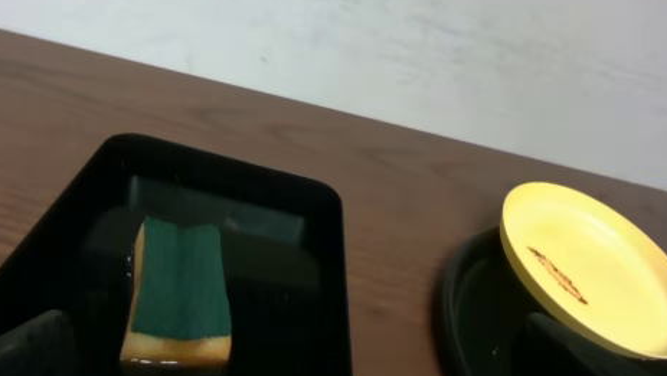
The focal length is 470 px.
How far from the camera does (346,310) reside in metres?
0.288

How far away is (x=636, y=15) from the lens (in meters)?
0.583

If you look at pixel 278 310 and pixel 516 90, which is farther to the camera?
pixel 516 90

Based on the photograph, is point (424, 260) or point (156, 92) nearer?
point (424, 260)

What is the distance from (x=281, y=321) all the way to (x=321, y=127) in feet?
0.978

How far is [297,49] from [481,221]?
28.6cm

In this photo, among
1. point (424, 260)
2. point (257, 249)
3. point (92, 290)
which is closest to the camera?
point (92, 290)

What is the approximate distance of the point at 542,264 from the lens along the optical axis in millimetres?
425

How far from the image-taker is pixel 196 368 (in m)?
0.249

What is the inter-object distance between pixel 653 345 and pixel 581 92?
36.1 cm

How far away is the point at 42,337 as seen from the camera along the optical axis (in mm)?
82

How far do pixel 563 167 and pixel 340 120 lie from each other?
342 millimetres

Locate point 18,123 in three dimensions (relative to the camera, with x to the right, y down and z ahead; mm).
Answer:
(-270, -55, 375)

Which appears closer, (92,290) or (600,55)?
(92,290)

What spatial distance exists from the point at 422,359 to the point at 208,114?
32.3 cm

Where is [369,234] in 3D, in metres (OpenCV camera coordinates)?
(0.030, 0.040, 0.412)

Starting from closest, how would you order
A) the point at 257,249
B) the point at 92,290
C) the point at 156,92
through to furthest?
the point at 92,290
the point at 257,249
the point at 156,92

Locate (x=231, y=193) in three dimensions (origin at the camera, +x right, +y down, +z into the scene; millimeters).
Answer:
(-84, 5, 376)

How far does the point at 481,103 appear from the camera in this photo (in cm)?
62.5

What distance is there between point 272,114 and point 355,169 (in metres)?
0.121

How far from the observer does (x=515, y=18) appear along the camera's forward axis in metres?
0.565

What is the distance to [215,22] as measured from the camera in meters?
0.527

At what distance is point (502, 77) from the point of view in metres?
0.607
